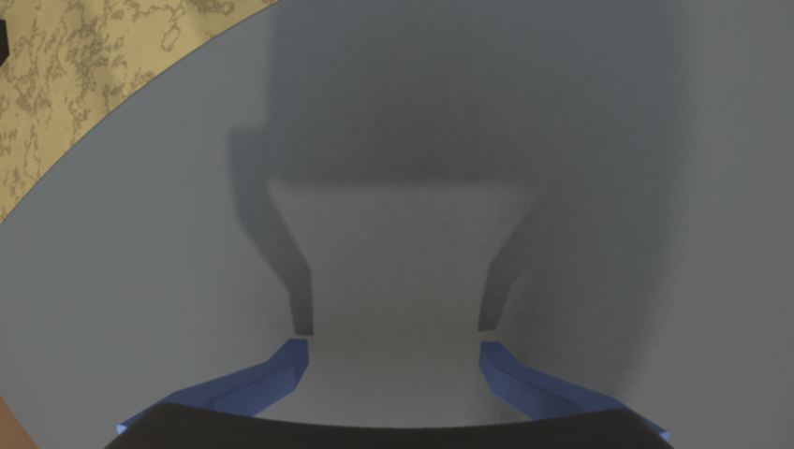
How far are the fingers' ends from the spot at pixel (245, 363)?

~69 mm

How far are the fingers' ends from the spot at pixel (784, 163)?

~255 mm

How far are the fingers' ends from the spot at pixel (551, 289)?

~72 mm

